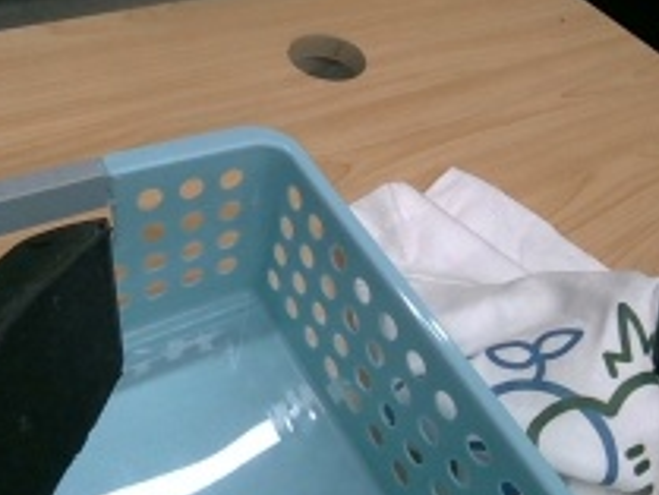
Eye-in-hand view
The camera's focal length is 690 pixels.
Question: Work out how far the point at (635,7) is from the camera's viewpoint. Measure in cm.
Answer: 84.3

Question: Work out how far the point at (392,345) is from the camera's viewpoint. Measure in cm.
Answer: 21.5

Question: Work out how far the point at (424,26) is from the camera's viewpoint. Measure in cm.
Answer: 46.8

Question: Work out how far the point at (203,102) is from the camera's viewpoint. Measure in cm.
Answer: 37.6

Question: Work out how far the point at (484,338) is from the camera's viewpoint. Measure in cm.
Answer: 24.6

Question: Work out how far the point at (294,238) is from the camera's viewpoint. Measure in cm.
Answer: 25.1

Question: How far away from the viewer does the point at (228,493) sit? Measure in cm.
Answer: 24.1

